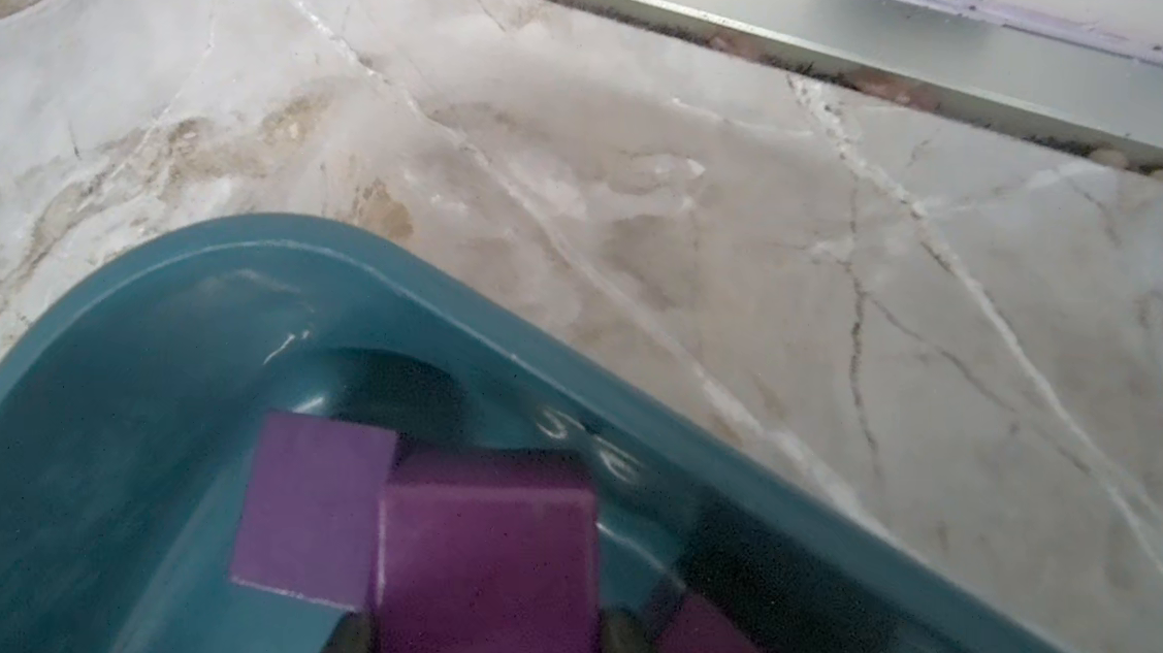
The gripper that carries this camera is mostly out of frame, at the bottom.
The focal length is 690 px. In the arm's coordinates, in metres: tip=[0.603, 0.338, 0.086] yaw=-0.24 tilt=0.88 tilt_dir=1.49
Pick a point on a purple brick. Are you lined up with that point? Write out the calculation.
Purple brick: at (485, 521)
Spot straight below the gripper: (493, 647)
Gap right in the picture ≈ 0.001 m
Gap up in the picture ≈ 0.015 m
Picture right, in the arm's axes = (cos(yaw), sin(yaw)) = (cos(-0.24), sin(-0.24)) = (0.971, -0.238)
Picture up, in the arm's axes = (-sin(yaw), cos(yaw)) = (0.238, 0.971)
Move = gap right · picture right + gap up · picture up = 0.001 · (0.971, -0.238) + 0.015 · (0.238, 0.971) = (0.005, 0.014) m
New position = tip + move = (0.603, 0.338) + (0.005, 0.014) = (0.608, 0.352) m
Length of the move = √(0.005² + 0.014²) = 0.015 m
Lined up (within 0.02 m)? 0.015 < 0.02, so yes
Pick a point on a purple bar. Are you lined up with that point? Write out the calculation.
Purple bar: at (307, 543)
Spot straight below the gripper: (493, 647)
Gap right in the picture ≈ -0.040 m
Gap up in the picture ≈ 0.013 m
Picture right, in the arm's axes = (cos(yaw), sin(yaw)) = (cos(-0.24), sin(-0.24)) = (0.971, -0.238)
Picture up, in the arm's axes = (-sin(yaw), cos(yaw)) = (0.238, 0.971)
Move = gap right · picture right + gap up · picture up = -0.040 · (0.971, -0.238) + 0.013 · (0.238, 0.971) = (-0.036, 0.022) m
New position = tip + move = (0.603, 0.338) + (-0.036, 0.022) = (0.567, 0.360) m
Length of the move = √((-0.036)² + 0.022²) = 0.042 m
Lined up (within 0.02 m)? 0.042 ≥ 0.02, so no
